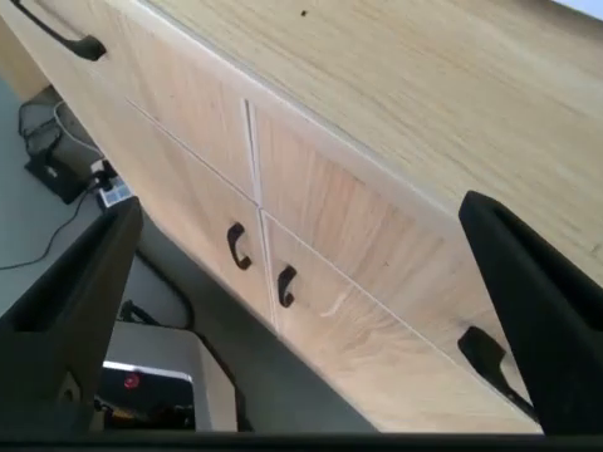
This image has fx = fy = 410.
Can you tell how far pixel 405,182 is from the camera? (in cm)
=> 17.8 cm, roughly.
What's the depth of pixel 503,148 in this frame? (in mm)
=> It's 187 mm away.
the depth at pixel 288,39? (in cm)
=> The depth is 20.0 cm.
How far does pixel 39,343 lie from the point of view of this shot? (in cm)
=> Somewhere near 6.8 cm.
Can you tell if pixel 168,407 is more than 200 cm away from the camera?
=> No.
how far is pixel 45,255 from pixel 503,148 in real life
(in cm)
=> Best guess: 118.7 cm.
